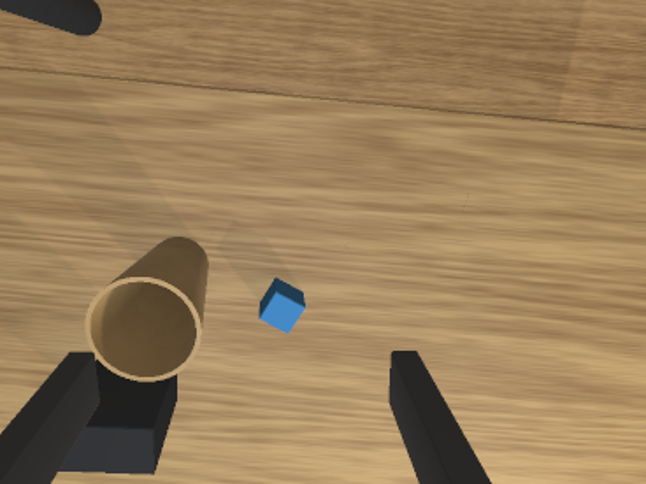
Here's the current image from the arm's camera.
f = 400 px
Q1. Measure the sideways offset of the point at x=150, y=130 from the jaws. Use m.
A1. About 0.088 meters left.

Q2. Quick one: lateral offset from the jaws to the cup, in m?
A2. 0.083 meters left, approximately.

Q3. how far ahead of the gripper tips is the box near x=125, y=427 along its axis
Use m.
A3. Around 0.143 meters to go.

